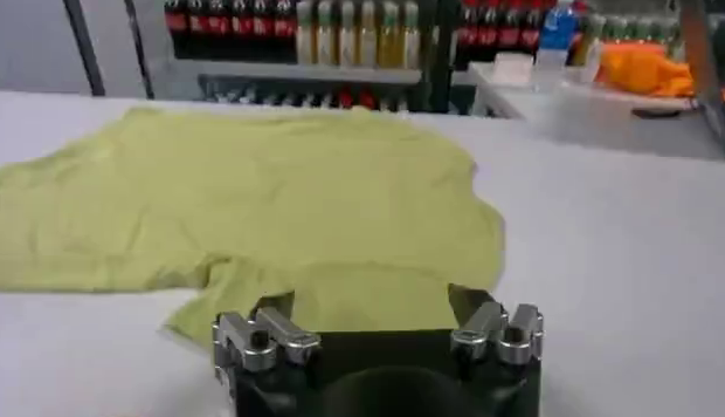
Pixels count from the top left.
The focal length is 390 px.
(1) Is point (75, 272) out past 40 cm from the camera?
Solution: Nope.
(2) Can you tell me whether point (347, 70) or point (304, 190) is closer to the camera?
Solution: Point (304, 190).
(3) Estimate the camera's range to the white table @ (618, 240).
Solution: About 36.0 cm.
